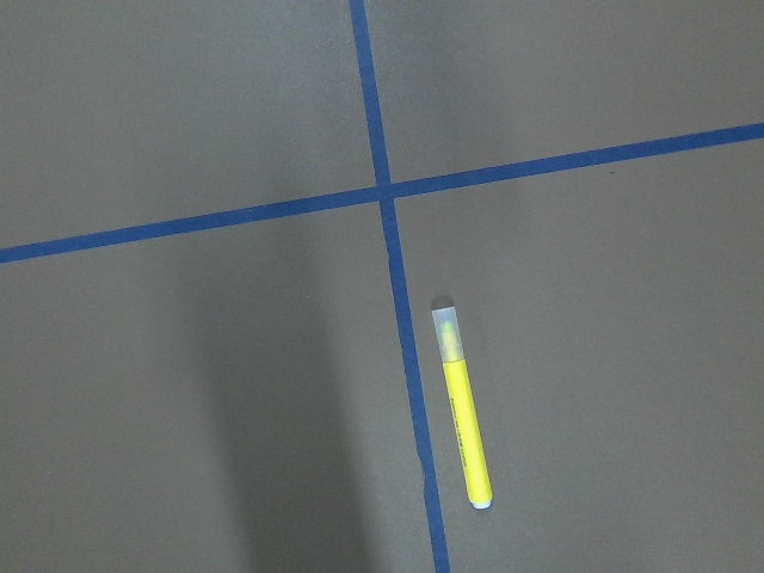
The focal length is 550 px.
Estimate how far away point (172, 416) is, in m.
0.39
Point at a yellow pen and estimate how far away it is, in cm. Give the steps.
Position in the image: (447, 327)
Edges: (443, 308), (482, 507)
Apparent size = √((482 − 443)² + (507 − 308)²) = 203 px
True size ≈ 13.3 cm
Distance from the camera = focal length × true size / apparent size = 550 × 13.3 / 203 = 36.0 cm
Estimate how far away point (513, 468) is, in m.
0.37
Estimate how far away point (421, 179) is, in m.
0.38
